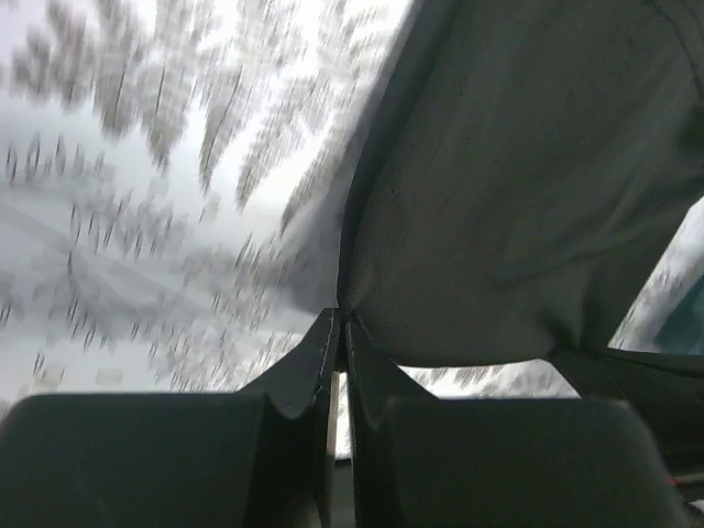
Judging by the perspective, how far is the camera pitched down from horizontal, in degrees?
~46 degrees.
